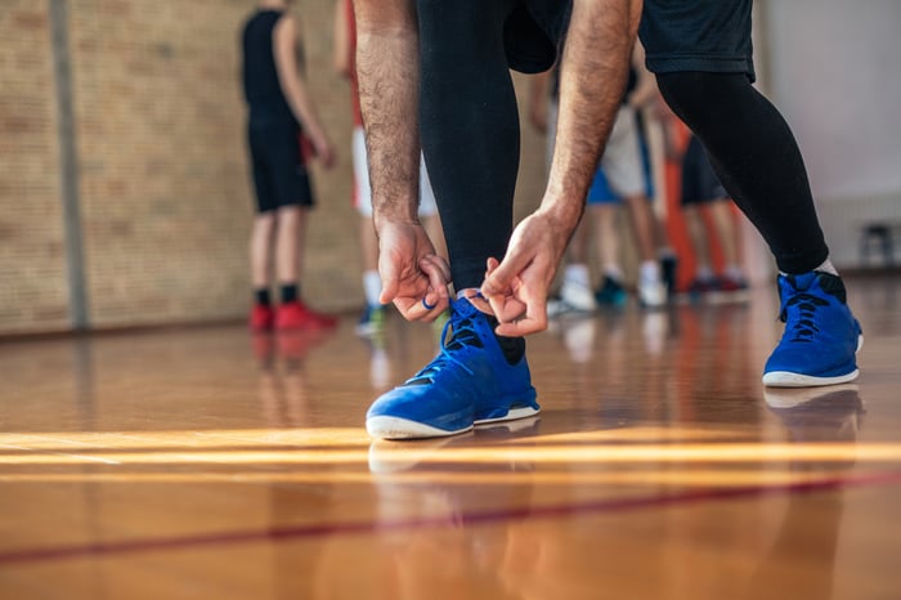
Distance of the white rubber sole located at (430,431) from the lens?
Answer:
Roughly 2.73 m.
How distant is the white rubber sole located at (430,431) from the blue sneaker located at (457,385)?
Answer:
Approximately 0.09 m.
